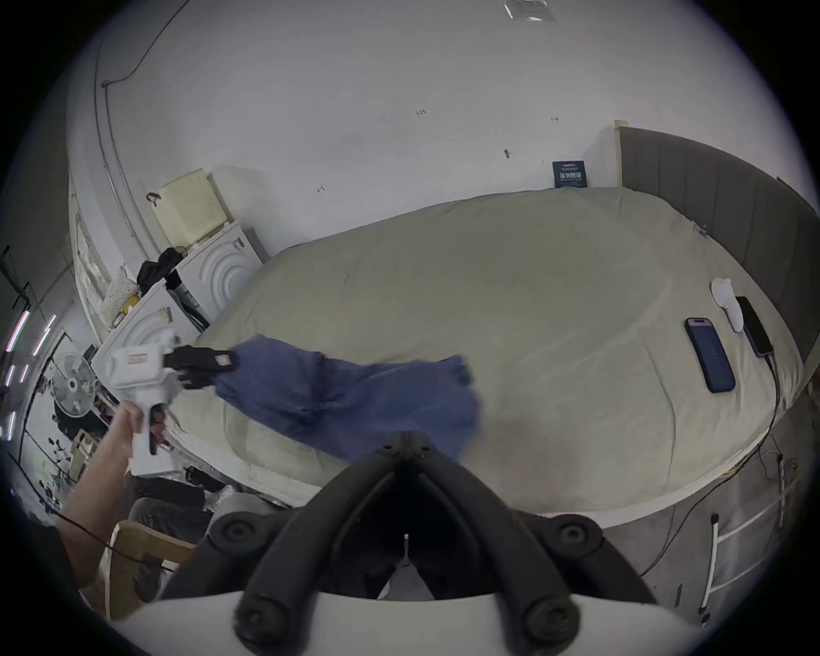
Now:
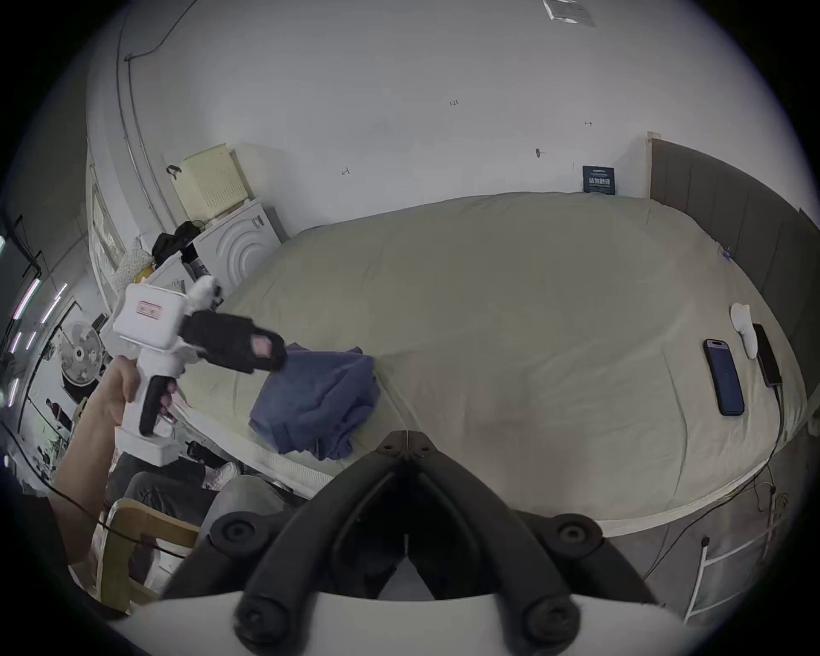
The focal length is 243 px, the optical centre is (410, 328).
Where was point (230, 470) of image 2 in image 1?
[229, 491]
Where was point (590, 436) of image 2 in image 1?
[575, 425]
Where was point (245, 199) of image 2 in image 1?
[225, 222]
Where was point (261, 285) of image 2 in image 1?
[245, 307]
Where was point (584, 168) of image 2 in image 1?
[554, 164]
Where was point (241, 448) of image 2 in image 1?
[238, 469]
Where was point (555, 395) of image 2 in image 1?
[536, 389]
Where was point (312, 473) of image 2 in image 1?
[306, 487]
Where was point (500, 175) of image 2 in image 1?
[472, 179]
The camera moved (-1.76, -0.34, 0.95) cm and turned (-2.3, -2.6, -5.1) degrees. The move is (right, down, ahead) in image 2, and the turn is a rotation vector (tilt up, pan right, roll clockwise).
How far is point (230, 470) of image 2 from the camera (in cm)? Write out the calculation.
Match in image 1: (229, 491)
Lens distortion: too large to triangulate
Depth: about 76.7 cm
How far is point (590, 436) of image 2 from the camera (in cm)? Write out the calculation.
Match in image 1: (575, 425)
Lens distortion: too large to triangulate
Depth: about 22.1 cm
